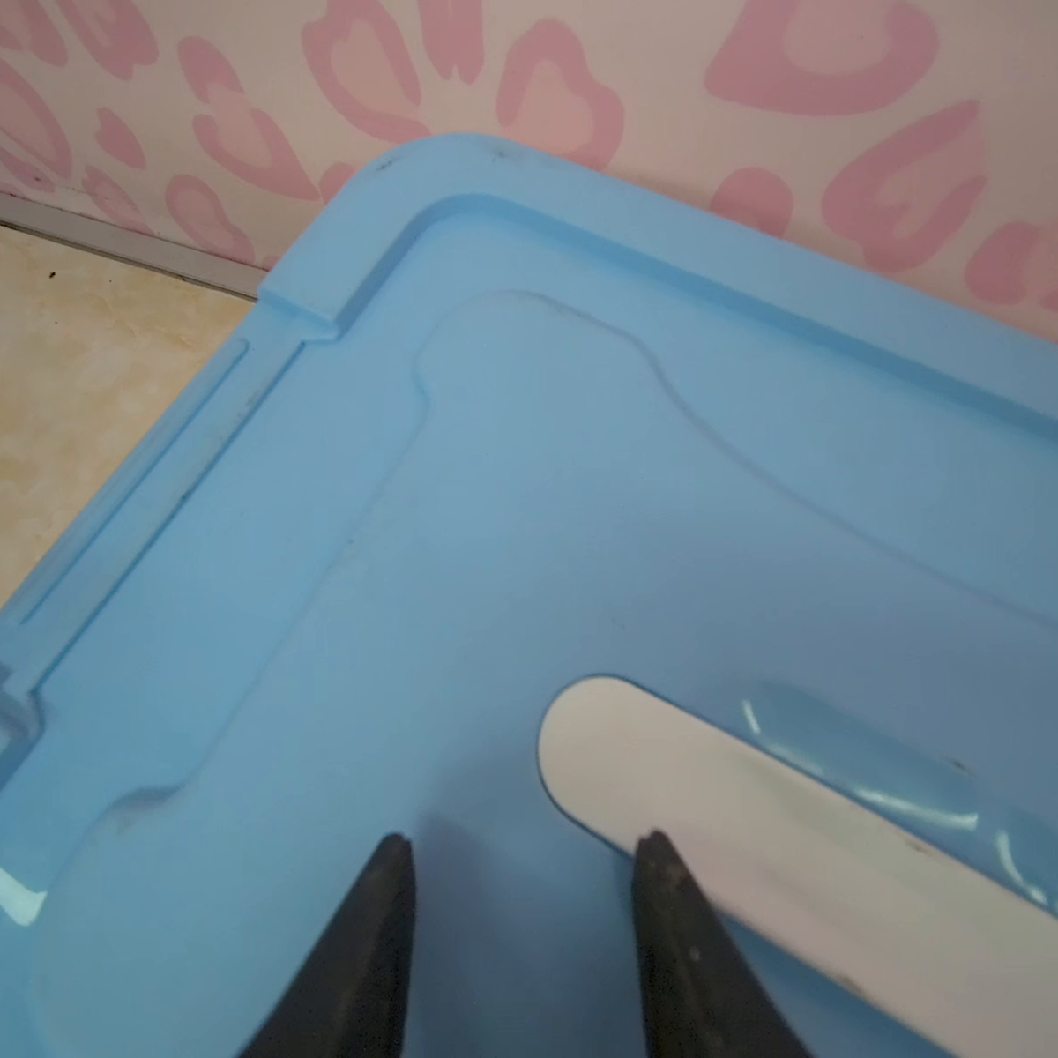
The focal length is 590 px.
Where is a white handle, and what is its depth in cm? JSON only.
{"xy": [823, 897], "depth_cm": 9.3}
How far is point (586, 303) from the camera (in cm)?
14.0
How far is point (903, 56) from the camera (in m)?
0.19
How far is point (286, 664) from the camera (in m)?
0.11
